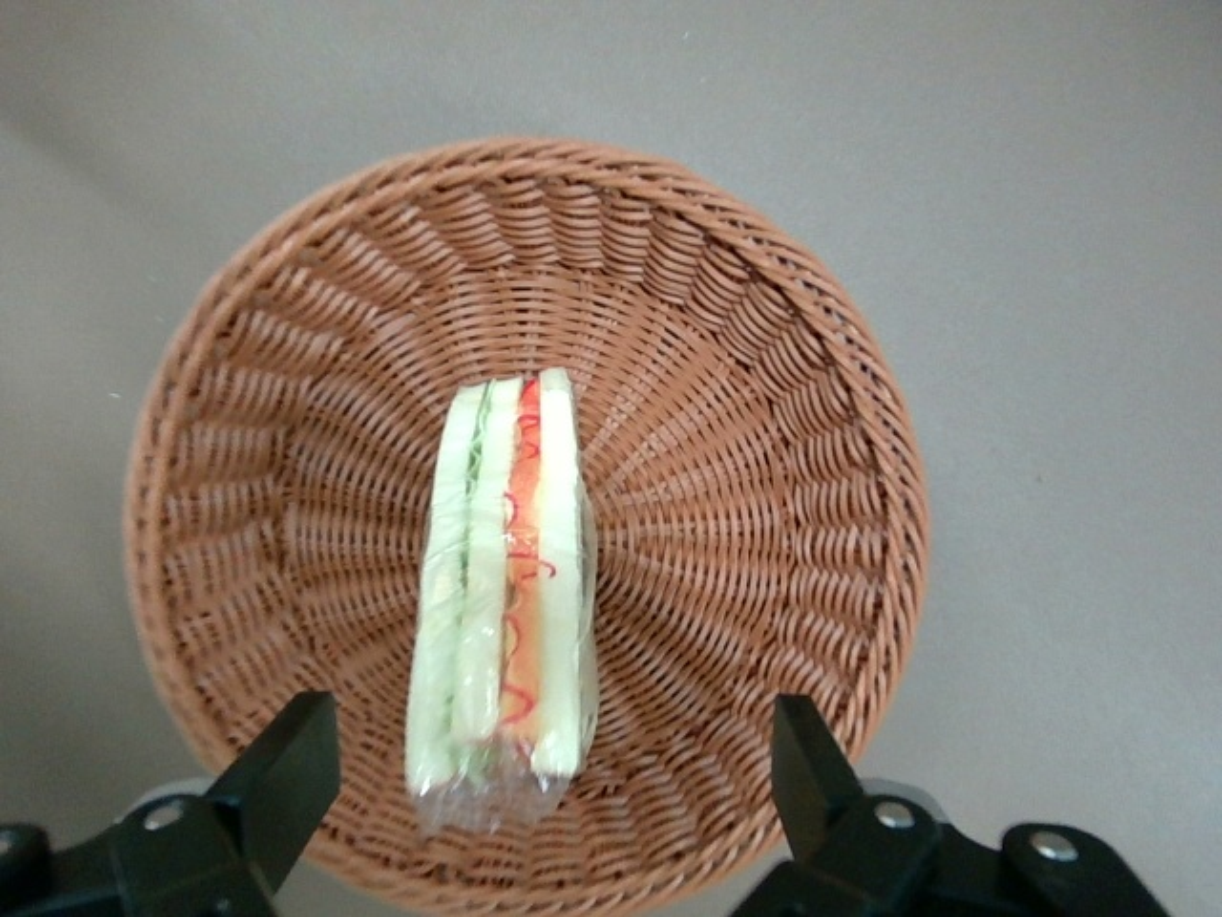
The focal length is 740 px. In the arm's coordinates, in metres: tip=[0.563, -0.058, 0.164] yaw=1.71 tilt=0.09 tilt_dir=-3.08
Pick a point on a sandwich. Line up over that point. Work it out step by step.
Sandwich: pixel (501, 593)
Where the gripper would land: (573, 626)
Error right in the picture: about -0.022 m
Error up in the picture: about 0.011 m
Picture right, in the arm's axes = (cos(yaw), sin(yaw)) = (cos(1.71), sin(1.71)) = (-0.139, 0.990)
Picture up, in the arm's axes = (-sin(yaw), cos(yaw)) = (-0.990, -0.139)
Move = error right * picture right + error up * picture up = -0.022 * (-0.139, 0.990) + 0.011 * (-0.990, -0.139) = (-0.008, -0.023) m
New position = tip + move = (0.563, -0.058) + (-0.008, -0.023) = (0.555, -0.081) m
Distance to move = sqrt((-0.008)^2 + (-0.023)^2) = 0.024 m
Already lined up (within 0.02 m)? 0.024 >= 0.02, so no
